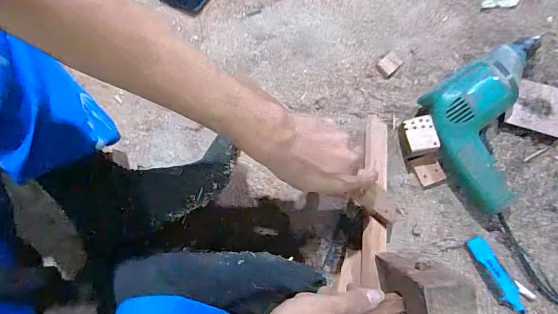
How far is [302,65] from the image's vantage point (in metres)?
0.578

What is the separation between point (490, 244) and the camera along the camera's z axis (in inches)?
19.32

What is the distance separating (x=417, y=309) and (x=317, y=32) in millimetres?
426

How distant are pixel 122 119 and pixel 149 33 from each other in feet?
0.978

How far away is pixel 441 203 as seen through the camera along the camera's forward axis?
1.672 feet

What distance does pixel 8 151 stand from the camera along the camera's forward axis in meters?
0.369

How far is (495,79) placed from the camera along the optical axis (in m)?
0.501

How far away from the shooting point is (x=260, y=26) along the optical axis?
602 millimetres

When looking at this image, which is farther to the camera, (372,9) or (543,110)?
(372,9)

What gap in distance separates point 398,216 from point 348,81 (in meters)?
0.212

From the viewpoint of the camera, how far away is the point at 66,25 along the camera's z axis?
27.1cm

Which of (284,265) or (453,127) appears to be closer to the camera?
(284,265)

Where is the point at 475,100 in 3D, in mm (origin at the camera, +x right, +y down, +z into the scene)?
(264, -76, 499)

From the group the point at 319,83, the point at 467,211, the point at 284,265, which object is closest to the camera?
the point at 284,265

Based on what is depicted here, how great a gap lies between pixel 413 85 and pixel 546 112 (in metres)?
0.189

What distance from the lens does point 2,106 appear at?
0.354 meters

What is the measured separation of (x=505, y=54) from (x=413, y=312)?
14.93 inches

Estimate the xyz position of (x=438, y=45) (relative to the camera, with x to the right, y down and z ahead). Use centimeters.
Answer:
(25.6, -17.9, 59.6)

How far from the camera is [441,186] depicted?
514 mm

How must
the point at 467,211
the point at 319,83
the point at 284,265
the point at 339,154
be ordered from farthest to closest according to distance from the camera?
the point at 319,83 > the point at 467,211 > the point at 284,265 > the point at 339,154

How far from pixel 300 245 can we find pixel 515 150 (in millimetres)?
341

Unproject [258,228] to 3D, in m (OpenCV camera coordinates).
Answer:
(-0.028, 0.096, 0.502)

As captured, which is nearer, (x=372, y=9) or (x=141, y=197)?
(x=141, y=197)
